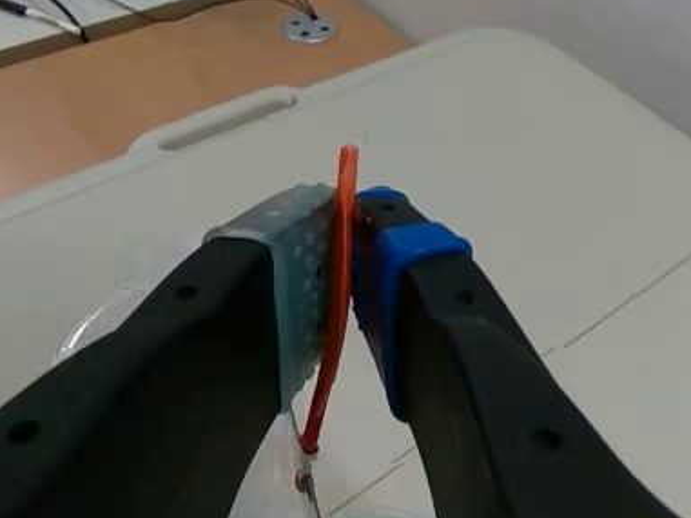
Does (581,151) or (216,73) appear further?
(216,73)

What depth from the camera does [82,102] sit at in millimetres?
849

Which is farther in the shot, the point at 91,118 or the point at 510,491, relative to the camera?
the point at 91,118

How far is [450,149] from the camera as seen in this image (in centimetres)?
48.5

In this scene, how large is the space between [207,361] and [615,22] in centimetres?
68.5

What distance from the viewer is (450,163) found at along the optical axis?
47.7cm

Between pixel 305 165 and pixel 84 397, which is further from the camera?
pixel 305 165

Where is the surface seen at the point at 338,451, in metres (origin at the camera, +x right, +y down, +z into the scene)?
(-0.003, 0.091, 0.346)

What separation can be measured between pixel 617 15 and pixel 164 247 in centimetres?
49.5

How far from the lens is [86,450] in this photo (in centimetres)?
6.8

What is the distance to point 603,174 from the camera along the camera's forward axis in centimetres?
47.1

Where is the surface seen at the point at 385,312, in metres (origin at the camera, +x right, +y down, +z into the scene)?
(0.006, 0.008, 0.104)

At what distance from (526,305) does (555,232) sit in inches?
2.44

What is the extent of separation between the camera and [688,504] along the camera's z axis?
331 millimetres

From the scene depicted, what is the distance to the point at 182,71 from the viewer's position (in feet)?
2.92

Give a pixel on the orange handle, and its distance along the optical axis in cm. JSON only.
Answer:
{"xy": [341, 294], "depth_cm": 12.5}

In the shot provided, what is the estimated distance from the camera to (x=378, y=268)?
0.351ft

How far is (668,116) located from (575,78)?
0.19m
